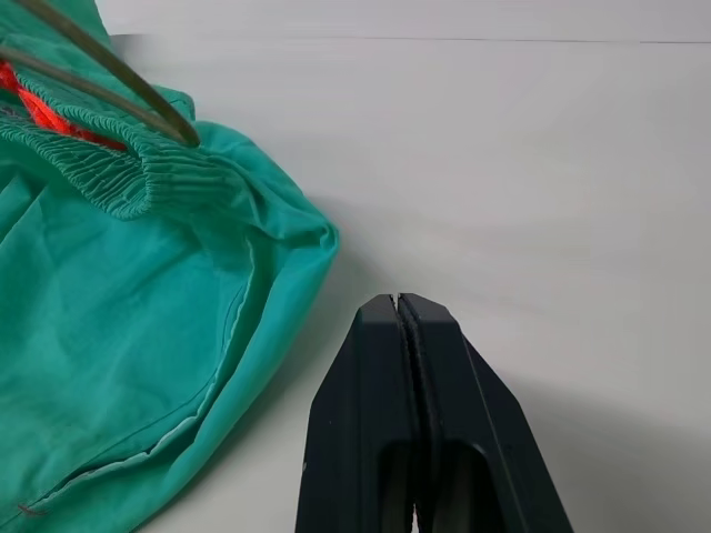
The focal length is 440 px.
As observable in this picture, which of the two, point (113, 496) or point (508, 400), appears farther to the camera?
point (113, 496)

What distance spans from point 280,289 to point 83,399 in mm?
96

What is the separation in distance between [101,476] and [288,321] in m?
0.09

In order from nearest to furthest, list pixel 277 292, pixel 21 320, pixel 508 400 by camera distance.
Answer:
pixel 508 400, pixel 277 292, pixel 21 320

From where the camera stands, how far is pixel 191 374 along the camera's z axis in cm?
16.0

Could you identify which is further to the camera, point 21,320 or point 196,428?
point 21,320

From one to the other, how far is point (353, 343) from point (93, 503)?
0.430 ft

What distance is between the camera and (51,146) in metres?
0.18

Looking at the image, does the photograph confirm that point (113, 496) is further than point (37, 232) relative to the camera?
No

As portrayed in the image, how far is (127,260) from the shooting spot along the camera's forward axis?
7.67 inches

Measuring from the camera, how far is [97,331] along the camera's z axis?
0.598 ft

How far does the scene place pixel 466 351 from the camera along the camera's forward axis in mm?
70

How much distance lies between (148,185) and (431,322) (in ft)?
0.37

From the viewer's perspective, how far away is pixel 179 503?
14.5 centimetres

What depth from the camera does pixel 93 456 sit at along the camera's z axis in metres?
0.15

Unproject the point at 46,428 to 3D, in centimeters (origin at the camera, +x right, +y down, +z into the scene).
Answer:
(-11.5, 6.0, 16.0)

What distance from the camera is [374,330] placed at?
7.4 centimetres

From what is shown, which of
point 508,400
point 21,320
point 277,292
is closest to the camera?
point 508,400

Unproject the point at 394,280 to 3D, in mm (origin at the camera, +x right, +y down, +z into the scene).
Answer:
(16, 5, 163)

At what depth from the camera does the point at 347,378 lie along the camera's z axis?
2.64 inches

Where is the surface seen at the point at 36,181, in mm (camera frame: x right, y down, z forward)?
(-166, -46, 224)

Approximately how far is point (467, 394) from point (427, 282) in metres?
0.10

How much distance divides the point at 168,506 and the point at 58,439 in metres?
0.05
